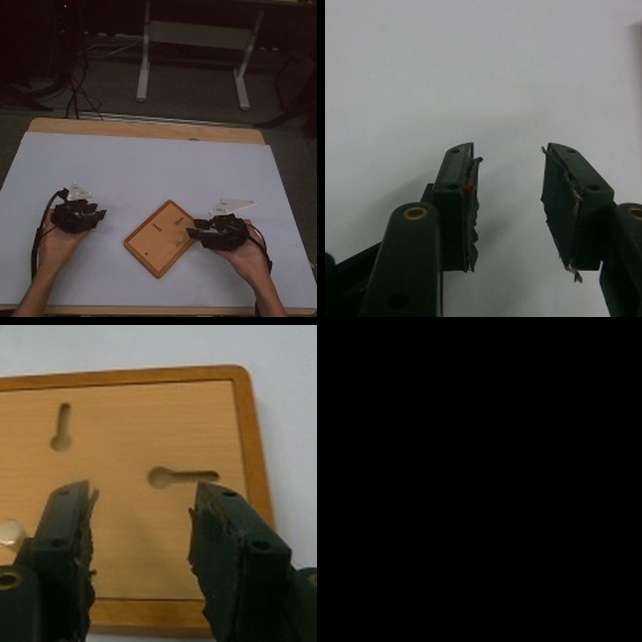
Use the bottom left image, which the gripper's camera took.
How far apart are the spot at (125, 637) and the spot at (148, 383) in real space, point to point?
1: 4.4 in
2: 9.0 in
1

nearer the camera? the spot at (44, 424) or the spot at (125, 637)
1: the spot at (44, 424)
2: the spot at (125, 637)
2

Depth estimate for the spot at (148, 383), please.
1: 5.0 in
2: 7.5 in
2

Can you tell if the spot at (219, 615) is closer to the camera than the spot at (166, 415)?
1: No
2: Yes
2

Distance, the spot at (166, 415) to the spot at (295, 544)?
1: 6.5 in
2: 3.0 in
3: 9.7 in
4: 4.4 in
2

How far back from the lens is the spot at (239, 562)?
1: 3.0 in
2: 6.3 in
1

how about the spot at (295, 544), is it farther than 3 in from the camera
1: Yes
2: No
1

